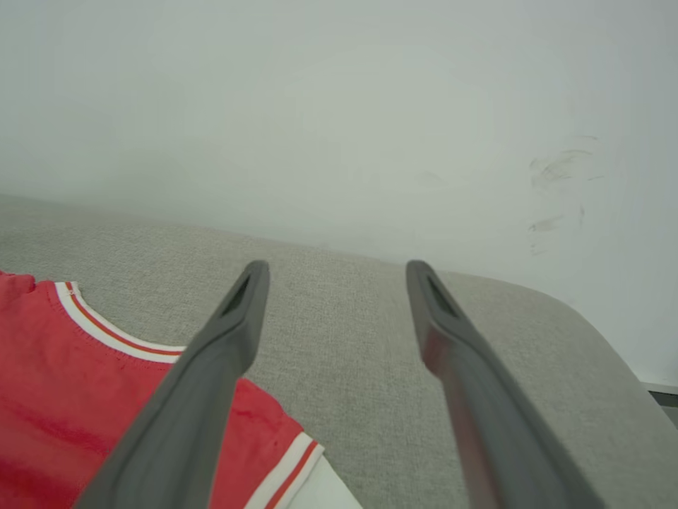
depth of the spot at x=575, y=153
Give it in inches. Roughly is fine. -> 20 in
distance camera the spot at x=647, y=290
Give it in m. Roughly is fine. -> 0.61 m
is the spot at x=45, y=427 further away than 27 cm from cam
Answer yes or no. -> no
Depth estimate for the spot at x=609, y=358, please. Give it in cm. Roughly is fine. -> 34 cm
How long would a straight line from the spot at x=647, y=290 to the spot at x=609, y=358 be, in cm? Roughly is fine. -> 40 cm
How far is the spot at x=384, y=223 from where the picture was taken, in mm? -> 580 mm
